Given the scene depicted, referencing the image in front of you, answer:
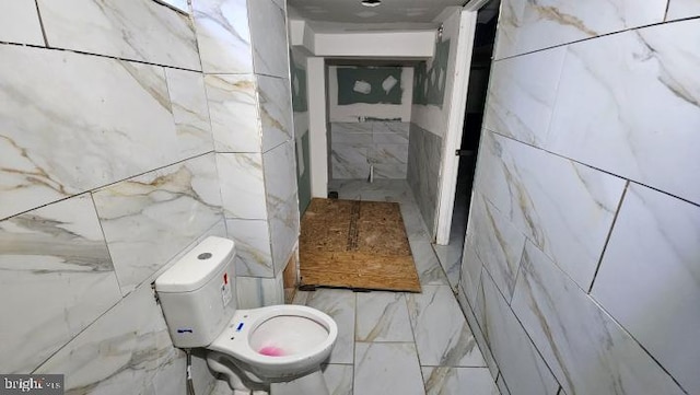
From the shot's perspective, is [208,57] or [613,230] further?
[208,57]

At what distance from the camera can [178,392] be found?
47.5 inches

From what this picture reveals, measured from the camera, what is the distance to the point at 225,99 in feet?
4.35

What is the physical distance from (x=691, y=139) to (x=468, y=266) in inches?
54.7

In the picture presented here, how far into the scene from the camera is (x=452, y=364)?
1.59 m

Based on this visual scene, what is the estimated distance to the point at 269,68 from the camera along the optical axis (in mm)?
1464

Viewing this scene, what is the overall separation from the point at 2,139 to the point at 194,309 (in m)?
0.76

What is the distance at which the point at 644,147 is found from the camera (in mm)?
730

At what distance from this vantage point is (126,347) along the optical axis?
93cm

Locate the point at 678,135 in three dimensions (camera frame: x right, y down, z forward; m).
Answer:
(0.75, -0.14, 0.65)

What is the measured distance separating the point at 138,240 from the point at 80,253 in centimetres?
19

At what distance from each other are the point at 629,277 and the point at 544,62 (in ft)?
2.73

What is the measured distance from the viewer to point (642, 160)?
0.74 meters

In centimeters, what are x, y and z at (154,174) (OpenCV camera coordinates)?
(-70, -8, 103)

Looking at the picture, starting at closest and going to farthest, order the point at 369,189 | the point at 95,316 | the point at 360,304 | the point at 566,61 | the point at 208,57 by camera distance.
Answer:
1. the point at 95,316
2. the point at 566,61
3. the point at 208,57
4. the point at 360,304
5. the point at 369,189

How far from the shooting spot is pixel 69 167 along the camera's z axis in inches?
29.0

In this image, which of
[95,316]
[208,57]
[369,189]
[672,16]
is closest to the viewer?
[672,16]

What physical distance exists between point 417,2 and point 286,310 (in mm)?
2253

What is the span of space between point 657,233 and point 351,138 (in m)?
4.26

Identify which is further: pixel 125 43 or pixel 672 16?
pixel 125 43

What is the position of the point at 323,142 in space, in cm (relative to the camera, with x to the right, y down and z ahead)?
(-34, -69, 363)

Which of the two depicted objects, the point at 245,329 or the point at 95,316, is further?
the point at 245,329

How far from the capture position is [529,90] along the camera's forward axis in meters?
1.23
